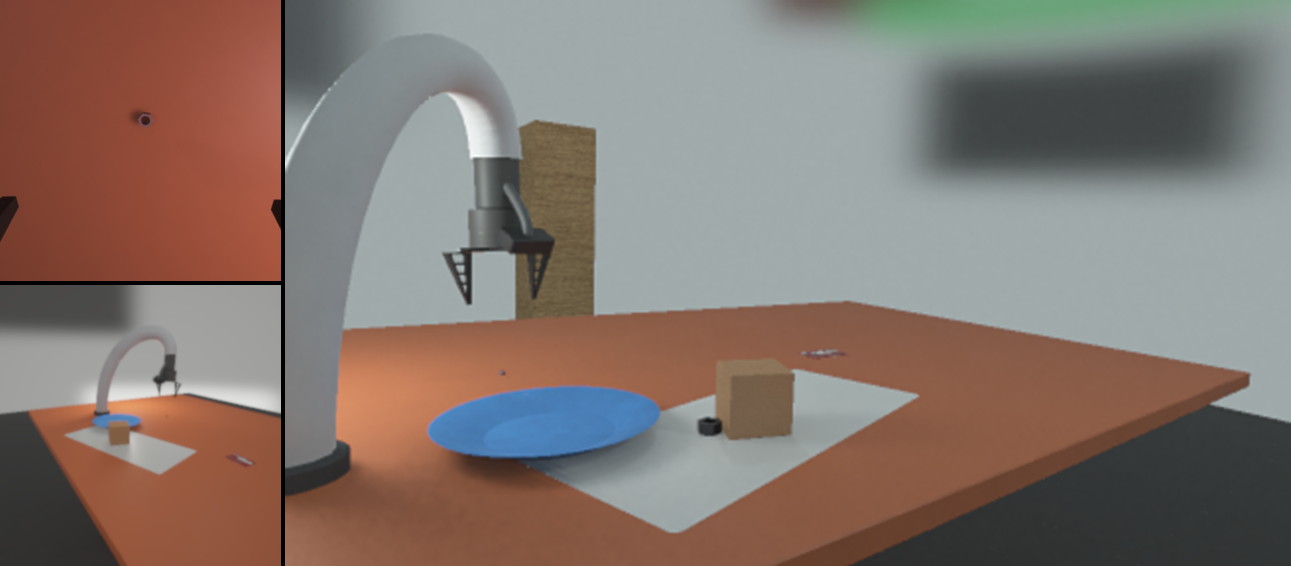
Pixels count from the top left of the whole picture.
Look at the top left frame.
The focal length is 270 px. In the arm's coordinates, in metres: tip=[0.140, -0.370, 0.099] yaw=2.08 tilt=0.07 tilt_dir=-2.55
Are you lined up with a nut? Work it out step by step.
Nut: pixel (143, 123)
Going straight down, the gripper lands at: (146, 115)
Gap right in the image ≈ -0.003 m
Gap up in the image ≈ -0.007 m
Image right, in the arm's axes = (cos(yaw), sin(yaw)) = (cos(2.08), sin(2.08)) = (-0.487, 0.873)
Image up, in the arm's axes = (-sin(yaw), cos(yaw)) = (-0.873, -0.487)
Move = gap right * image right + gap up * image up = -0.003 * (-0.487, 0.873) + (-0.007) * (-0.873, -0.487) = (0.008, 0.001) m
New position = tip + move = (0.140, -0.370) + (0.008, 0.001) = (0.148, -0.369) m
Distance to move = sqrt(0.008^2 + 0.001^2) = 0.008 m
Lined up (within 0.02 m)? 0.008 < 0.02, so yes
